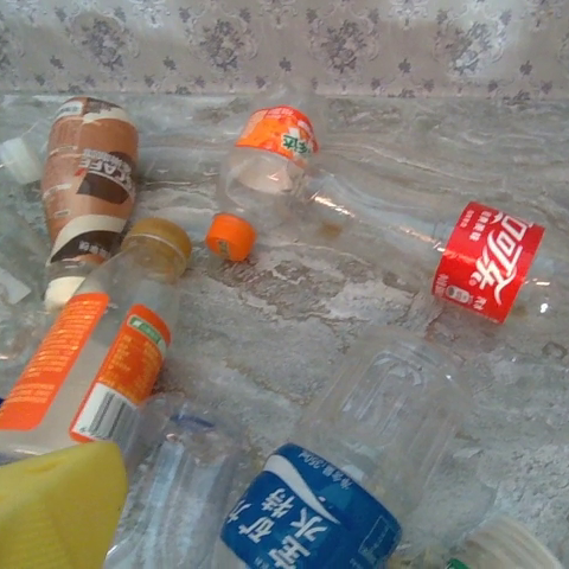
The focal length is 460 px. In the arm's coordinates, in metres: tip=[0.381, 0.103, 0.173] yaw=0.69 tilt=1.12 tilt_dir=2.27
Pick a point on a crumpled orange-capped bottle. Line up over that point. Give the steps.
Crumpled orange-capped bottle: pixel (268, 148)
Where the gripper would land: (358, 547)
Gap right in the picture ≈ -0.055 m
Gap up in the picture ≈ 0.243 m
Picture right, in the arm's axes = (cos(yaw), sin(yaw)) = (cos(0.69), sin(0.69)) = (0.771, 0.637)
Picture up, in the arm's axes = (-sin(yaw), cos(yaw)) = (-0.637, 0.771)
Move = gap right · picture right + gap up · picture up = -0.055 · (0.771, 0.637) + 0.243 · (-0.637, 0.771) = (-0.197, 0.152) m
Goal = tip + move = (0.381, 0.103) + (-0.197, 0.152) = (0.184, 0.255) m
Length of the move = √((-0.197)² + 0.152²) = 0.249 m
Already lined up (within 0.02 m)? 0.249 ≥ 0.02, so no
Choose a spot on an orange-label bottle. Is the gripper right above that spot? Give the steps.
Orange-label bottle: pixel (83, 373)
Where the gripper would land: (358, 547)
Gap right in the picture ≈ -0.124 m
Gap up in the picture ≈ 0.070 m
Picture right, in the arm's axes = (cos(yaw), sin(yaw)) = (cos(0.69), sin(0.69)) = (0.771, 0.637)
Picture up, in the arm's axes = (-sin(yaw), cos(yaw)) = (-0.637, 0.771)
Move = gap right · picture right + gap up · picture up = -0.124 · (0.771, 0.637) + 0.070 · (-0.637, 0.771) = (-0.140, -0.025) m
Goal = tip + move = (0.381, 0.103) + (-0.140, -0.025) = (0.241, 0.078) m
Length of the move = √((-0.140)² + (-0.025)²) = 0.142 m
Lined up (within 0.02 m)? 0.142 ≥ 0.02, so no
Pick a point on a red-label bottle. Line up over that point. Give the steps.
Red-label bottle: pixel (487, 260)
Where the gripper would land: (358, 547)
Gap right in the picture ≈ 0.074 m
Gap up in the picture ≈ 0.136 m
Picture right, in the arm's axes = (cos(yaw), sin(yaw)) = (cos(0.69), sin(0.69)) = (0.771, 0.637)
Picture up, in the arm's axes = (-sin(yaw), cos(yaw)) = (-0.637, 0.771)
Move = gap right · picture right + gap up · picture up = 0.074 · (0.771, 0.637) + 0.136 · (-0.637, 0.771) = (-0.030, 0.152) m
Goal = tip + move = (0.381, 0.103) + (-0.030, 0.152) = (0.351, 0.255) m
Length of the move = √((-0.030)² + 0.152²) = 0.155 m
Already lined up (within 0.02 m)? 0.155 ≥ 0.02, so no
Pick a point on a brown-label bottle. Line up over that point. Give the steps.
Brown-label bottle: pixel (85, 179)
Where the gripper would land: (358, 547)
Gap right in the picture ≈ -0.173 m
Gap up in the picture ≈ 0.214 m
Picture right, in the arm's axes = (cos(yaw), sin(yaw)) = (cos(0.69), sin(0.69)) = (0.771, 0.637)
Picture up, in the arm's axes = (-sin(yaw), cos(yaw)) = (-0.637, 0.771)
Move = gap right · picture right + gap up · picture up = -0.173 · (0.771, 0.637) + 0.214 · (-0.637, 0.771) = (-0.270, 0.055) m
Goal = tip + move = (0.381, 0.103) + (-0.270, 0.055) = (0.111, 0.158) m
Length of the move = √((-0.270)² + 0.055²) = 0.276 m
Already lined up (within 0.02 m)? 0.276 ≥ 0.02, so no
